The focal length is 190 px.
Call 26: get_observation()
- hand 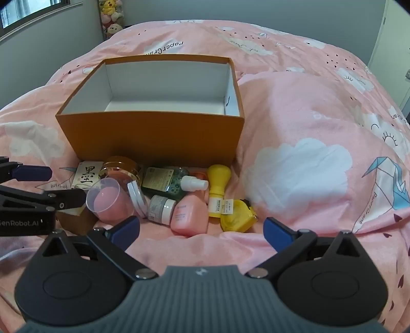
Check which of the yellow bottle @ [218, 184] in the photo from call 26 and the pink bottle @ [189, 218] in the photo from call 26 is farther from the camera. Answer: the yellow bottle
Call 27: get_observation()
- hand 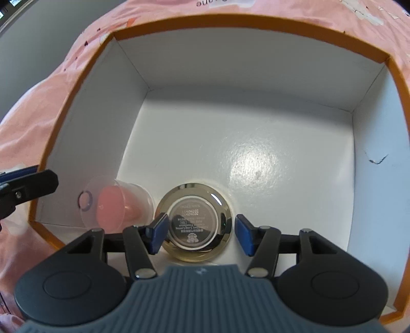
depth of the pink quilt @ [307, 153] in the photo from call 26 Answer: ~23.0 centimetres
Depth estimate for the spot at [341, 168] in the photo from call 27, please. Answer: ~17.2 centimetres
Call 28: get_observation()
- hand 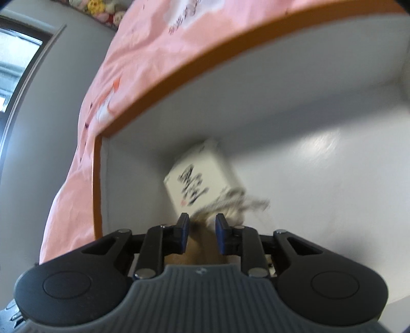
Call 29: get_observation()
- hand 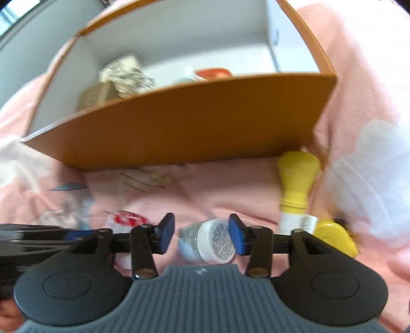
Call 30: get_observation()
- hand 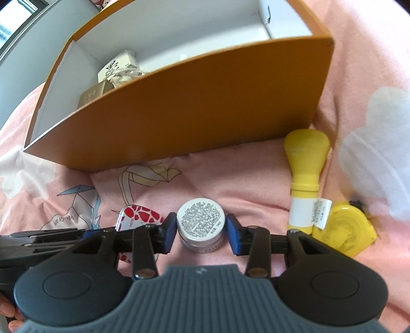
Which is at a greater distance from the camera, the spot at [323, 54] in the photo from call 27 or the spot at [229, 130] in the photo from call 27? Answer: the spot at [229, 130] in the photo from call 27
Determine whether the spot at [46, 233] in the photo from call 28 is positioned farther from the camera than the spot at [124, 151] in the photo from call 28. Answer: yep
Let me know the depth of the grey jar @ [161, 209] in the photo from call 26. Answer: ~26.6 centimetres
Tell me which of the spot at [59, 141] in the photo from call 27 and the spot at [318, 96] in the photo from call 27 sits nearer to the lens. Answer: the spot at [59, 141] in the photo from call 27
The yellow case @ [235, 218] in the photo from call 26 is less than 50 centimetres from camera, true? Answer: yep
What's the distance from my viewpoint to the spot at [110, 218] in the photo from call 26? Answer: ~24.3 centimetres
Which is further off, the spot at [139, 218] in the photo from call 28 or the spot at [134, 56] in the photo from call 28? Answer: the spot at [134, 56] in the photo from call 28
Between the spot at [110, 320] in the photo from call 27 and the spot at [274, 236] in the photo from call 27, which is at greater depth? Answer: the spot at [274, 236] in the photo from call 27
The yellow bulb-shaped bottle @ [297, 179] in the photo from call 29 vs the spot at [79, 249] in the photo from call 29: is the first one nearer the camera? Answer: nope
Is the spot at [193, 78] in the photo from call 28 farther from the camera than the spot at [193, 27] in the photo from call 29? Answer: nope
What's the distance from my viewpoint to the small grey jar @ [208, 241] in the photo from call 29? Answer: ~12.4 centimetres
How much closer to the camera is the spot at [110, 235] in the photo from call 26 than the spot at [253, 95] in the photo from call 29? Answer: 2.2 centimetres
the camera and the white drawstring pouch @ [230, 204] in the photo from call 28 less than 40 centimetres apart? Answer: yep
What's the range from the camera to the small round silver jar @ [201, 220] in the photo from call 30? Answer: ~13.1 centimetres
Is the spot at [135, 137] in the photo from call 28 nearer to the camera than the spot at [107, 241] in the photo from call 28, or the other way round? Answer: the spot at [107, 241] in the photo from call 28
